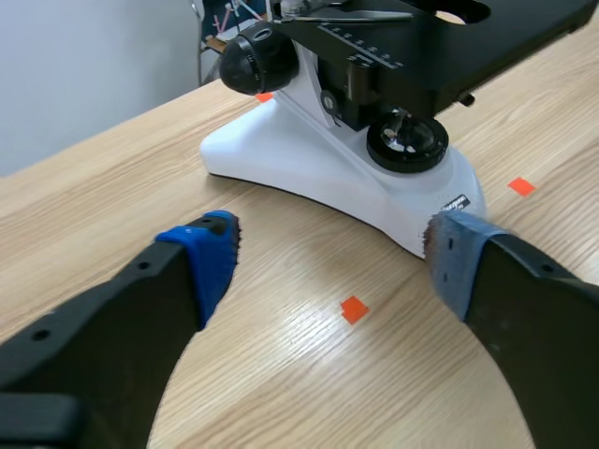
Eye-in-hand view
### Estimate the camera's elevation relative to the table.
about 28.6 cm

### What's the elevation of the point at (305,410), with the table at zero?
about 0.0 cm

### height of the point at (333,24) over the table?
about 18.5 cm

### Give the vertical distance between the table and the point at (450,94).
about 17.8 cm

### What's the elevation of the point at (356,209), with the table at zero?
about 3.1 cm

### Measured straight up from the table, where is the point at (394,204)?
about 5.7 cm

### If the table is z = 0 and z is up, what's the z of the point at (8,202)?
about 0.0 cm

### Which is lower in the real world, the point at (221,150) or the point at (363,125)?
the point at (221,150)

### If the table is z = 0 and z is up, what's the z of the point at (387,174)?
about 7.1 cm

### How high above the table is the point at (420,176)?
about 7.1 cm

